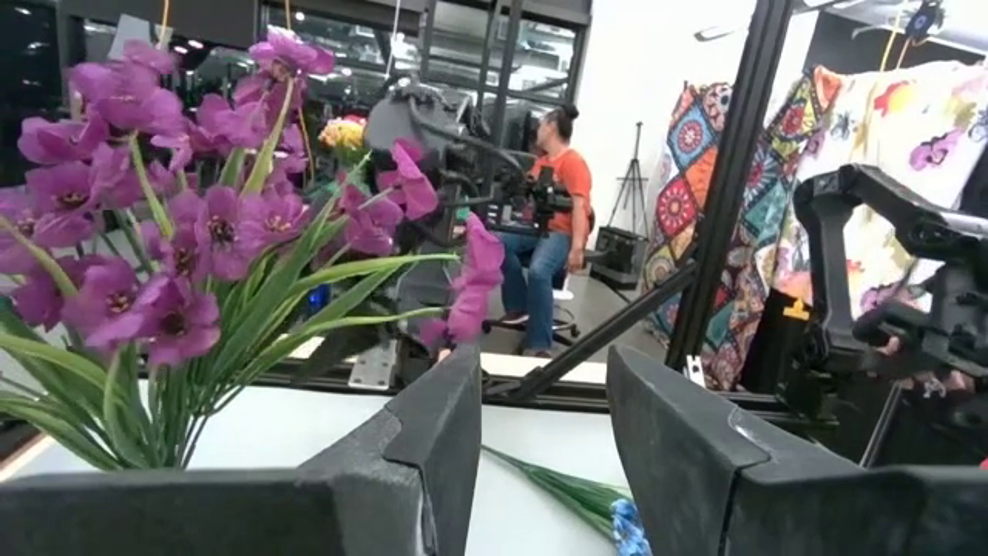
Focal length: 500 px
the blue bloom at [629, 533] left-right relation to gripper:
Right
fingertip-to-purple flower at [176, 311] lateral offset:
Left 5 in
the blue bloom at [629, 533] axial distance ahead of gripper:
10 in
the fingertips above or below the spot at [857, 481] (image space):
Above
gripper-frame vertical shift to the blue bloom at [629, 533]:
Down 12 in
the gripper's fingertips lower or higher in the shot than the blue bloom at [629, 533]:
Higher
